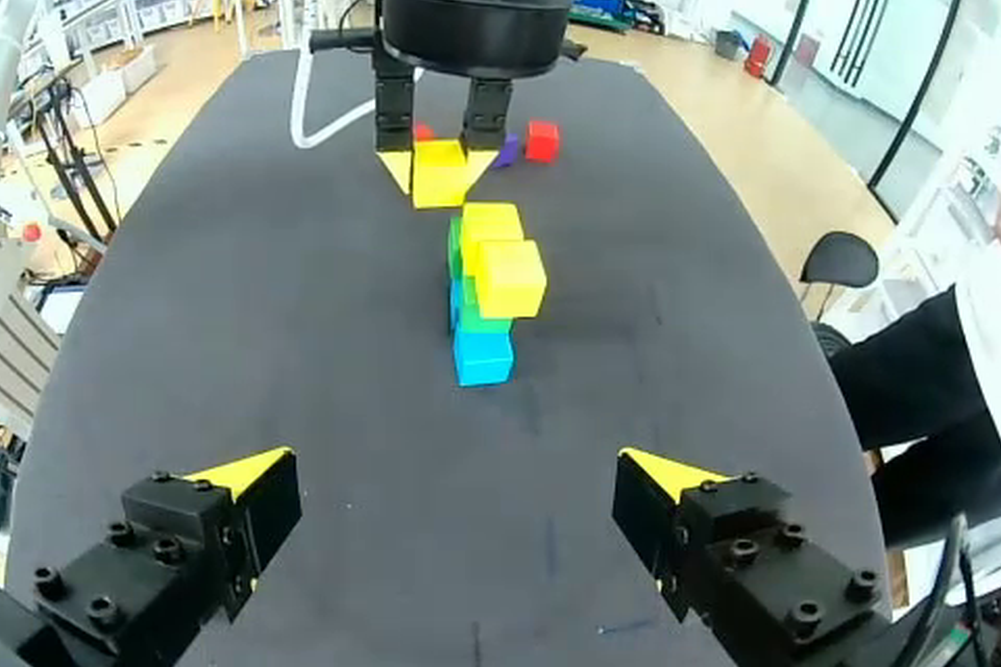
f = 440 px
Suppose you tipped the photo onto its side so its top edge faced right. Which of the red cube at x=545, y=134 or the yellow cube at x=511, y=276 would sit nearer the right edge? the red cube
Would the yellow cube at x=511, y=276 lead if the yellow cube at x=511, y=276 and the red cube at x=545, y=134 got reeled in toward the camera together? yes
